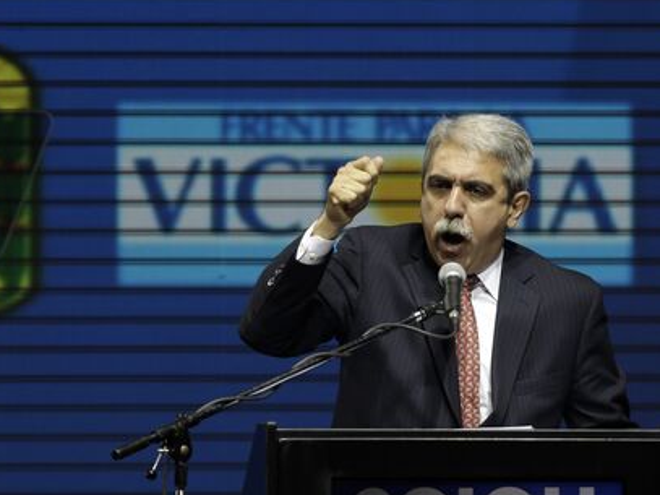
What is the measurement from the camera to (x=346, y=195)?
930 cm

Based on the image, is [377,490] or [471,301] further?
[471,301]

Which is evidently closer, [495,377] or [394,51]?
[495,377]

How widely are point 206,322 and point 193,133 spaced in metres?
0.90

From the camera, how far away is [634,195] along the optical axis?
60.6 feet

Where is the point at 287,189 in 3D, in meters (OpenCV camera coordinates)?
(-0.20, -0.28, 18.25)

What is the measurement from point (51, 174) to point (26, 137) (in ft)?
0.70

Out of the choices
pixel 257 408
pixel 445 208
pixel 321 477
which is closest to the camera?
pixel 321 477

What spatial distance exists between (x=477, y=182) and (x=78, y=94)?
8192 millimetres

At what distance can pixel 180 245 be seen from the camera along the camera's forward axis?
718 inches

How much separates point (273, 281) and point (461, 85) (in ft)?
27.3

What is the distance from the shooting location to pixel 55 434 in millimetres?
18245

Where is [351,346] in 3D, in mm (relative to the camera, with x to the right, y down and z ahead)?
(49, 229, 8876)

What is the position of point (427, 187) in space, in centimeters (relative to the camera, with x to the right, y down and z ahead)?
(26, -16, 1034)

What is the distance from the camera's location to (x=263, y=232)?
59.8ft

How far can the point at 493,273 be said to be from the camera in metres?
10.8

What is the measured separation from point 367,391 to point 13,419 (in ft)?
26.6

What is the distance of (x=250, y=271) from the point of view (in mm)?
18202

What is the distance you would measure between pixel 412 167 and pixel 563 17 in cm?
107

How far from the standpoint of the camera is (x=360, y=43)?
1841 centimetres

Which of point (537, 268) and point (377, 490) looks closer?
point (377, 490)

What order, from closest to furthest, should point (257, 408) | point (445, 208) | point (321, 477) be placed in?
point (321, 477) → point (445, 208) → point (257, 408)

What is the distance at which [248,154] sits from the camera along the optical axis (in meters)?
18.3
